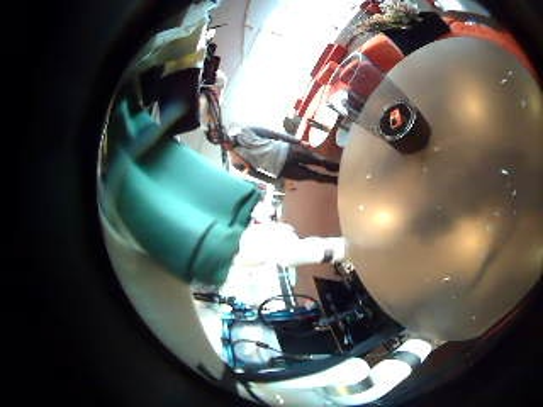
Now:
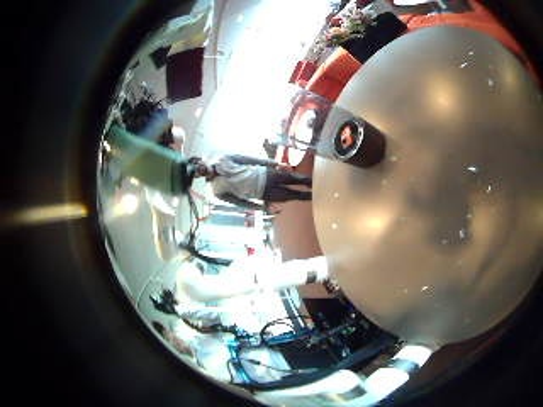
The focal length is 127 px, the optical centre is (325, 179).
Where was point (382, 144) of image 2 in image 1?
[427, 134]
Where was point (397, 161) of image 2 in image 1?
[439, 153]
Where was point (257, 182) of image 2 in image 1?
[277, 156]
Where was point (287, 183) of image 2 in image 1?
[306, 163]
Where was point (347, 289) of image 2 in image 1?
[361, 273]
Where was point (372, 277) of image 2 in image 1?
[393, 263]
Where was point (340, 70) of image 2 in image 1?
[379, 56]
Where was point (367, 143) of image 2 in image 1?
[416, 128]
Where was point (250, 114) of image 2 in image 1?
[275, 90]
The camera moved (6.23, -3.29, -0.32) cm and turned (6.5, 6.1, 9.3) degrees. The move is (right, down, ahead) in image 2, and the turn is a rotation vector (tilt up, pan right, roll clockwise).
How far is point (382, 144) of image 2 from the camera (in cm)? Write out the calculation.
In image 1: (427, 134)
Lens distortion: too large to triangulate
Estimated depth: about 29.2 cm
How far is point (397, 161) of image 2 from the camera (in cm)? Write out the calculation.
In image 1: (439, 153)
Lens distortion: too large to triangulate
Estimated depth: about 26.6 cm
